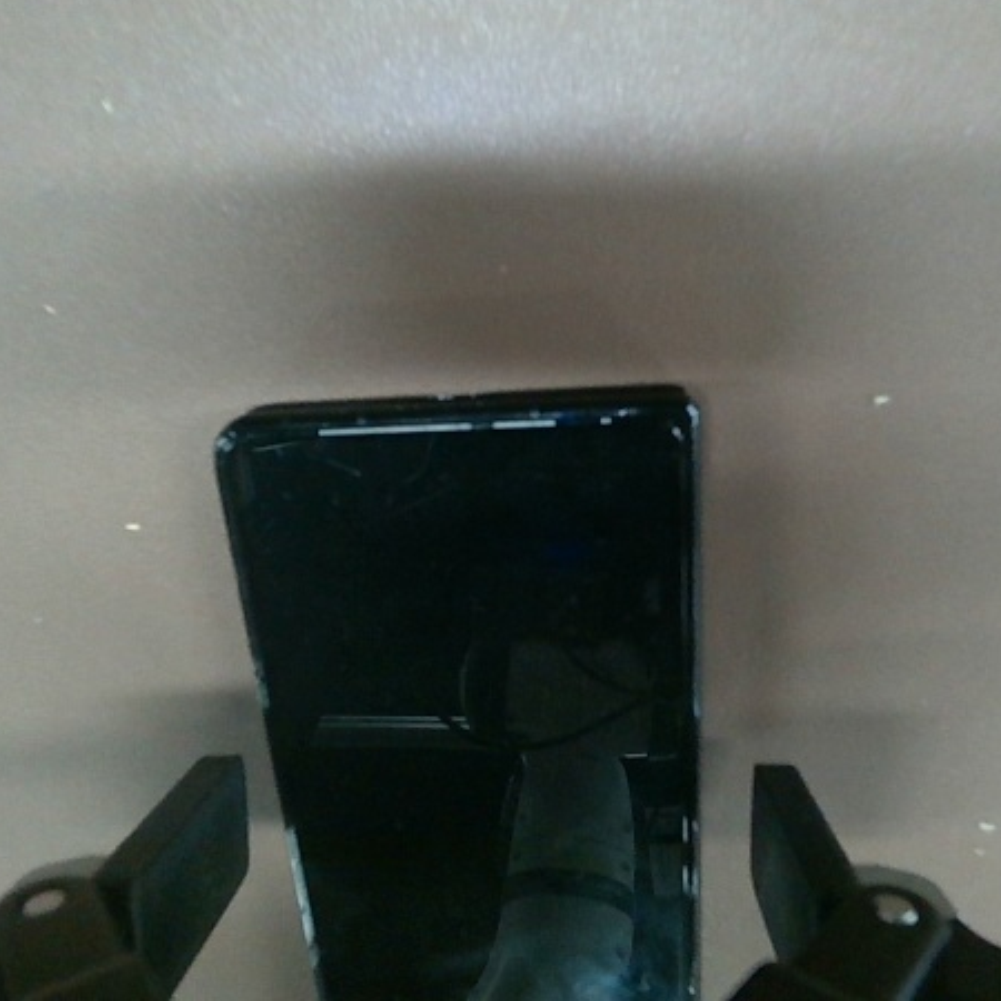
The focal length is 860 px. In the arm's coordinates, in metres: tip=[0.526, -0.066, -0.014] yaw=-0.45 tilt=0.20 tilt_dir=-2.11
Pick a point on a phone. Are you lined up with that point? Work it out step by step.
Phone: pixel (470, 668)
Where the gripper would land: (507, 783)
Gap right in the picture: about -0.003 m
Gap up in the picture: about 0.038 m
Picture right, in the arm's axes = (cos(yaw), sin(yaw)) = (cos(-0.45), sin(-0.45)) = (0.900, -0.435)
Picture up, in the arm's axes = (-sin(yaw), cos(yaw)) = (0.435, 0.900)
Move = gap right * picture right + gap up * picture up = -0.003 * (0.900, -0.435) + 0.038 * (0.435, 0.900) = (0.014, 0.036) m
Target = tip + move = (0.526, -0.066) + (0.014, 0.036) = (0.540, -0.030) m
Distance to move = sqrt(0.014^2 + 0.036^2) = 0.039 m
Lined up (within 0.02 m)? 0.039 >= 0.02, so no
